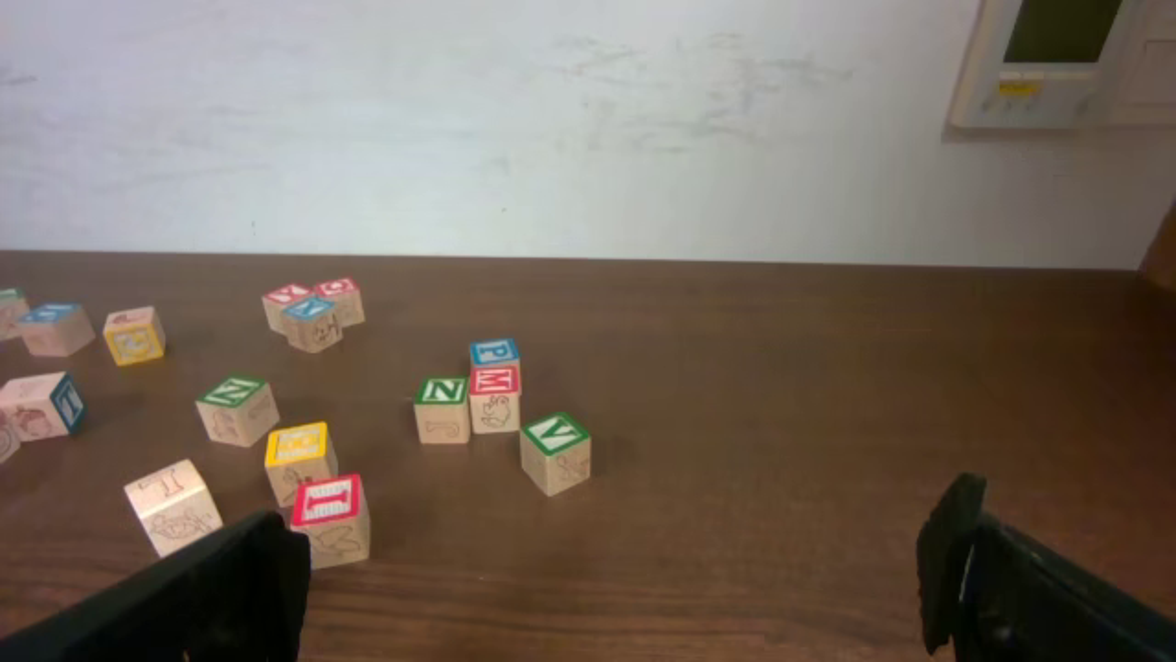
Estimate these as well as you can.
If the picture were rotated 90 degrees to the right, would the ladybug-marked cube near (554, 440) sit below or above the yellow cube near (133, 331)?
below
Scanning the photo from left to right, which object comes up first: the ladybug-marked cube near (554, 440) or the blue-lettered cube near (313, 328)?
the blue-lettered cube
Is pulling the yellow cube near (133, 331) to the right in the photo a way to move it away from the blue-lettered cube near (313, 328)?
no
